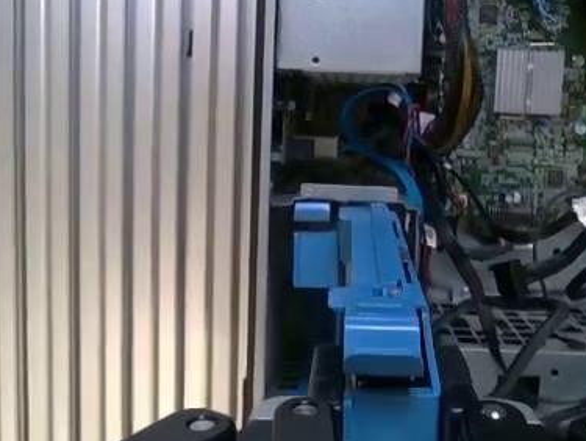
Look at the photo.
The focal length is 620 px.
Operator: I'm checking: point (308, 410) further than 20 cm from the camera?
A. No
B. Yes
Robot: A.
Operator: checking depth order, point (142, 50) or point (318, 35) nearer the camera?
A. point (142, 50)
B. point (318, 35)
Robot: B.
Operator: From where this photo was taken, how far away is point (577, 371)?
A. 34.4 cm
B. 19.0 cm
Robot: A.
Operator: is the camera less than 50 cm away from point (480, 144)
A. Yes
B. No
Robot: A.
